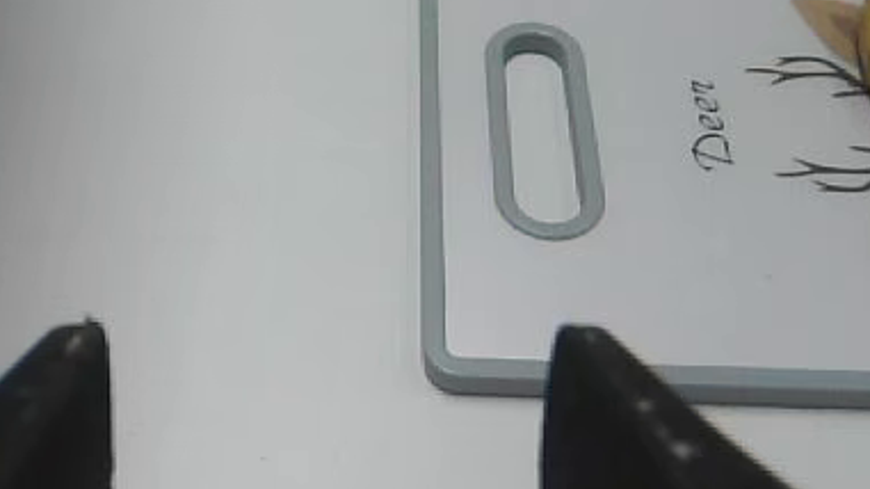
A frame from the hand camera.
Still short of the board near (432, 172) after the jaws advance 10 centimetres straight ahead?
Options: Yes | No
Yes

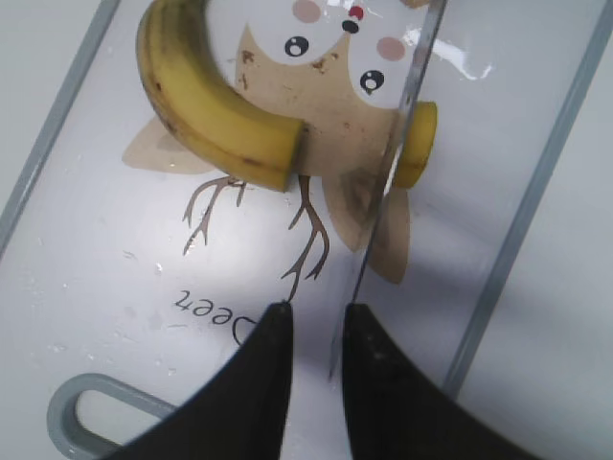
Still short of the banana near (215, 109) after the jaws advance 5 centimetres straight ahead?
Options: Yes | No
Yes

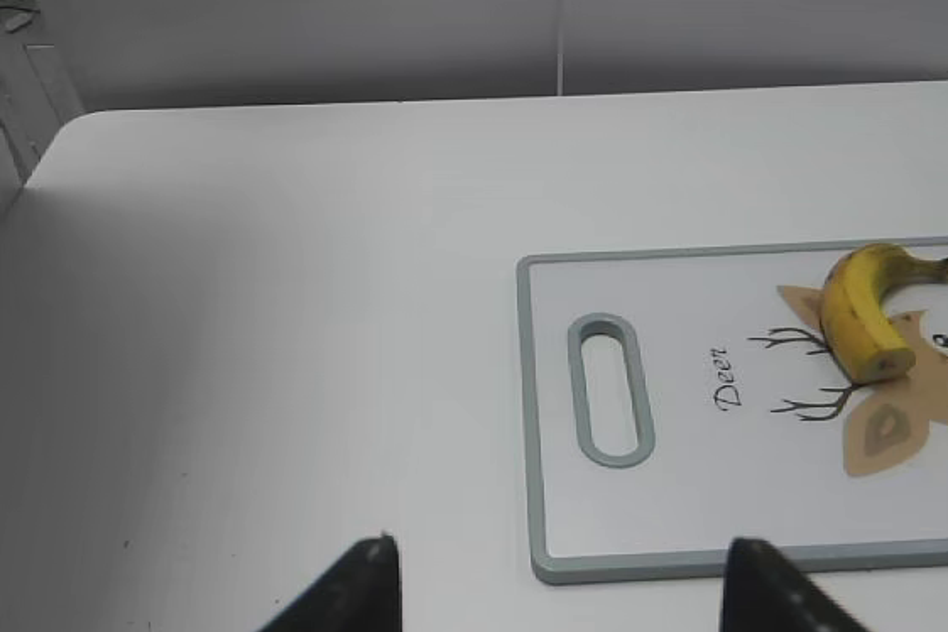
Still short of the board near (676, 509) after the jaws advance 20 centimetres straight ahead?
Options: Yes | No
Yes

